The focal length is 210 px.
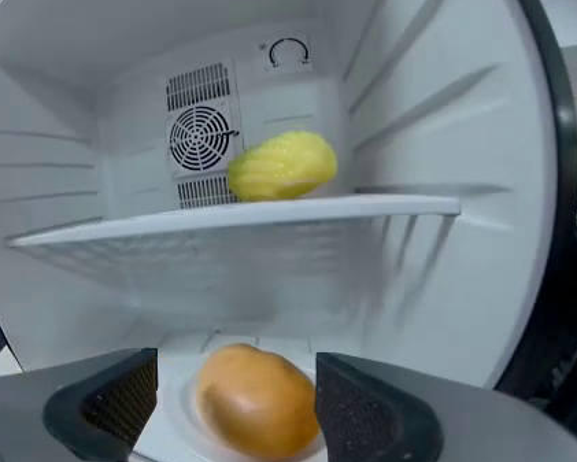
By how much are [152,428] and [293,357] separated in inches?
5.85

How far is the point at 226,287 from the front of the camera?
268 mm

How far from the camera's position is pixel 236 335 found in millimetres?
245

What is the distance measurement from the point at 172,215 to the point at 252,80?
21.9cm

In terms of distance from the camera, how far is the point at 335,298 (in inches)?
10.28

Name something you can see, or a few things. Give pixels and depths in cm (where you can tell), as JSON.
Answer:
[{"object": "single wire shelf", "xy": [204, 220]}, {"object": "white plate", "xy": [176, 428], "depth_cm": 10.6}]

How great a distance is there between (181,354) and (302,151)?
23.9 centimetres

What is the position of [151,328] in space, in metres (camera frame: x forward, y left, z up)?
(0.230, 0.190, -0.139)

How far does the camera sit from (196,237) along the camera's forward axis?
0.850ft

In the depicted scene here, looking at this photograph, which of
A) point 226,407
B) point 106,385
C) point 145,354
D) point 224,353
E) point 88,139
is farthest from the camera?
point 88,139

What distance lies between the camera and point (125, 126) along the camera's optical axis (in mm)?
226

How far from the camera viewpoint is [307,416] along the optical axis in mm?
102

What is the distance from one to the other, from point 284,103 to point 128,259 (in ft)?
1.046

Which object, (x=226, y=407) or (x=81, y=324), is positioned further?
(x=81, y=324)

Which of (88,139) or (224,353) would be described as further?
(88,139)

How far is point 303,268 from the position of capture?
0.857 feet

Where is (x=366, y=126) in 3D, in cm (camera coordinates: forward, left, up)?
(17.0, -6.7, 8.6)

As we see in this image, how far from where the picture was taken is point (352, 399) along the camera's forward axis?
0.057 metres
